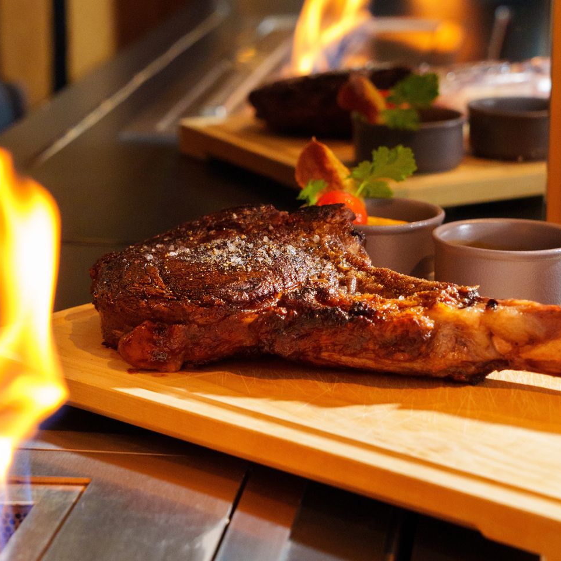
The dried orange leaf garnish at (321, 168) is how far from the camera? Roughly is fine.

37 inches.

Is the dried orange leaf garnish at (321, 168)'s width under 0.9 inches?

Nope.

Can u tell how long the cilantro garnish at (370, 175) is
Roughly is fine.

3 inches.

